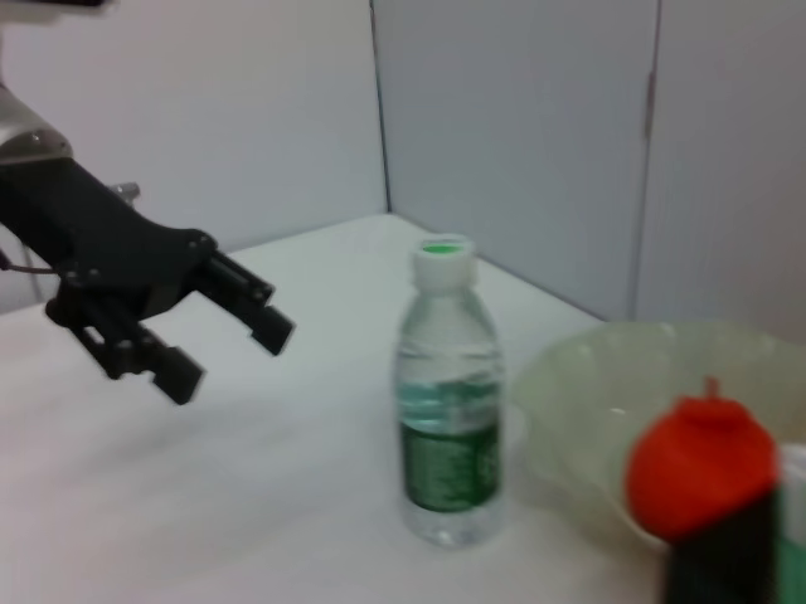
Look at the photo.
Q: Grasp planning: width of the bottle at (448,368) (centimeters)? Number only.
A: 5.6
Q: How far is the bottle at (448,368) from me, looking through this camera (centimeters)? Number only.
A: 38.9
